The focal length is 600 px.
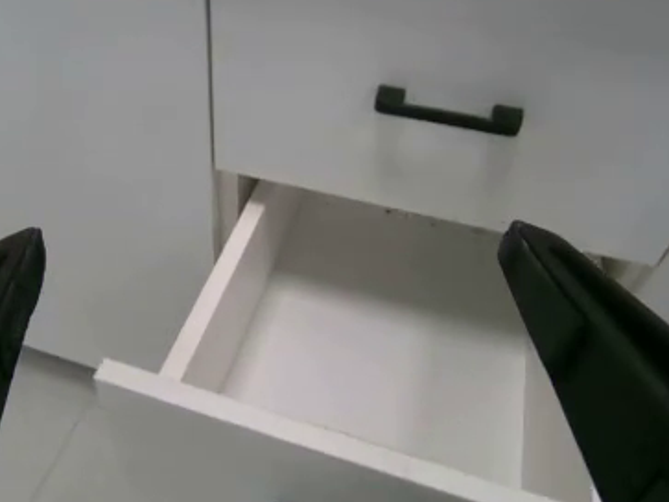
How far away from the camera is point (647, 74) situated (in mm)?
429

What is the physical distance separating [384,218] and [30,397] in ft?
1.978

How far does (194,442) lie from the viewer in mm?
404

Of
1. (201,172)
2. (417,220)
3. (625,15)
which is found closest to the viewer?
(625,15)

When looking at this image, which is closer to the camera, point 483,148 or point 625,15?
point 625,15

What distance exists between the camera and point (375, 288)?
2.264 feet

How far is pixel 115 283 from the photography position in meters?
0.681

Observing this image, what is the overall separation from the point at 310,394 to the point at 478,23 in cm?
35.5

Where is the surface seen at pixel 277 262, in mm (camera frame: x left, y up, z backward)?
(67, -15, -693)

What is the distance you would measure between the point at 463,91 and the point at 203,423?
29.6 centimetres

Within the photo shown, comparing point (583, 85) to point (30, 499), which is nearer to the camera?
point (583, 85)

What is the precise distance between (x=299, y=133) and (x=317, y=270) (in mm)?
226

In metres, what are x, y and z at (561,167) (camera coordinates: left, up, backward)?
(-0.165, 0.061, -0.483)

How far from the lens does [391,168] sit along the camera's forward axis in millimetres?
510

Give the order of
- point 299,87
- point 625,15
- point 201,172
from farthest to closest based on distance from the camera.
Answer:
point 201,172 > point 299,87 > point 625,15

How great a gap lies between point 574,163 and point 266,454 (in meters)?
0.307

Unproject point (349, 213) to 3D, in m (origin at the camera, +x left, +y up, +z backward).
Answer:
(-0.015, 0.045, -0.758)

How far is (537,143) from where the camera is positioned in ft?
1.555

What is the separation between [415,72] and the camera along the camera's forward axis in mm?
454

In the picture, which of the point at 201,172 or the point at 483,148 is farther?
the point at 201,172

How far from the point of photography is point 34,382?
2.889 feet

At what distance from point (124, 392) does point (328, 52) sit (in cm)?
28.3

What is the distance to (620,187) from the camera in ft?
1.590
